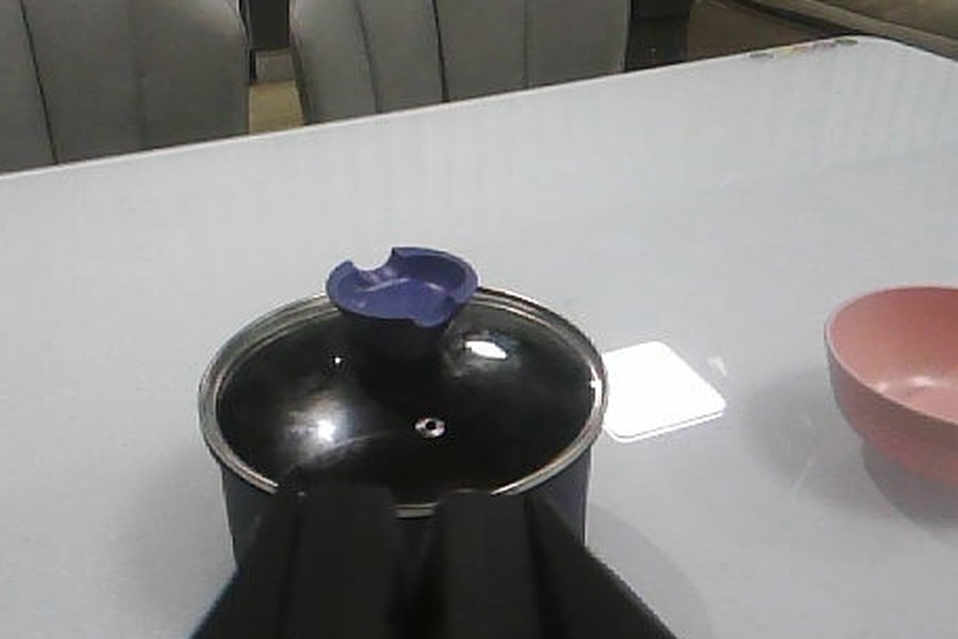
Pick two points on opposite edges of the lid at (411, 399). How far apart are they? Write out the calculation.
Physical size ≈ 16.7 cm
Endpoints: (202, 428), (602, 374)
Size in pixels = √((602 − 202)² + (428 − 374)²) = 404 px
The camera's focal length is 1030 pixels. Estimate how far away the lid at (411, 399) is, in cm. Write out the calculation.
Depth = focal length × physical size ÷ size in pixels = 1030 × 16.7 ÷ 404 = 42.6 cm
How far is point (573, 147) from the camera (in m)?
0.894
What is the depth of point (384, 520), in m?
0.106
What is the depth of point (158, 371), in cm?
60.5
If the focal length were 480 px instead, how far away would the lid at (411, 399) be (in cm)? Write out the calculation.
Depth = focal length × physical size ÷ size in pixels = 480 × 16.7 ÷ 404 = 19.8 cm
